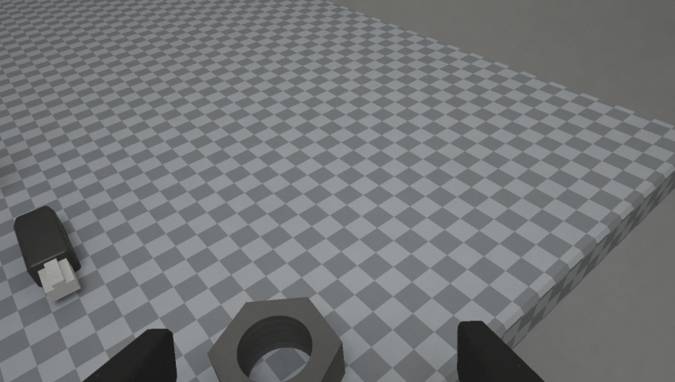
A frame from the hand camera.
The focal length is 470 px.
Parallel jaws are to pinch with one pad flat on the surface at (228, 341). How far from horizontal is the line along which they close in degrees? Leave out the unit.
90
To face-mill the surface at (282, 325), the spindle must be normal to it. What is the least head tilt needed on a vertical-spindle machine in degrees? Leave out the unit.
90
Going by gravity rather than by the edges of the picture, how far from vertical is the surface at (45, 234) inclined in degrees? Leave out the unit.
90
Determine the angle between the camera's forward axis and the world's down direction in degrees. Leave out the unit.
50
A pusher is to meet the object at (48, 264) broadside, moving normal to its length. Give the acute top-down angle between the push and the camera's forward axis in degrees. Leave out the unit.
53
